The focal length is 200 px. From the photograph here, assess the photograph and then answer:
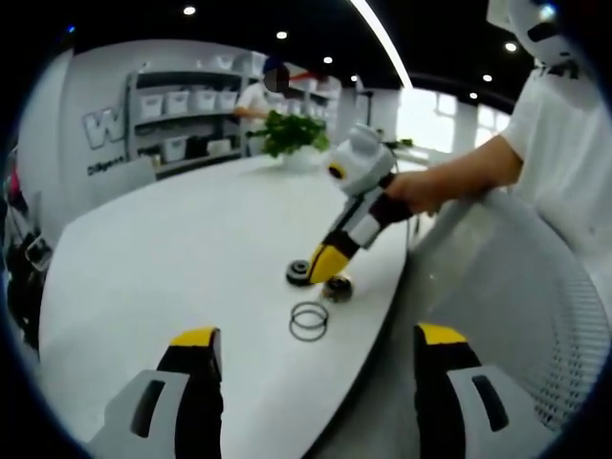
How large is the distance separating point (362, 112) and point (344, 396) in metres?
5.308

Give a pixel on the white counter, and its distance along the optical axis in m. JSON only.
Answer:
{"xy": [182, 240], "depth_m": 0.365}

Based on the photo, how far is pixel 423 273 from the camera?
0.947 feet

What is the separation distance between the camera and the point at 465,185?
0.221 metres

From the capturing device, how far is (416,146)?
13.587 feet

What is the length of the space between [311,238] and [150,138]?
2635 millimetres

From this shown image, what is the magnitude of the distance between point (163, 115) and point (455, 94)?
560.8cm

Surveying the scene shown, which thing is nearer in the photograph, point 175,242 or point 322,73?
point 175,242

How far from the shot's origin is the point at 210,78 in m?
1.700

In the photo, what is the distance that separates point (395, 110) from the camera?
13.312 feet

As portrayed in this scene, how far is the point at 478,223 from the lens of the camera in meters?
0.211

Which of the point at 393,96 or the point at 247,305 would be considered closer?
the point at 247,305

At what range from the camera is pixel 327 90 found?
352.6 centimetres

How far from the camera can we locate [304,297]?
26.2 cm

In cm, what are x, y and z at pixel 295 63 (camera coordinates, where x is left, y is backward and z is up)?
(34.3, -299.2, 346.1)

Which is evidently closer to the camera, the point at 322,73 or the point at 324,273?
the point at 324,273

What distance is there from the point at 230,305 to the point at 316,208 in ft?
1.170

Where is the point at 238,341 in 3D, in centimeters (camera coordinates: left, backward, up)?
(8.3, -19.3, -11.7)
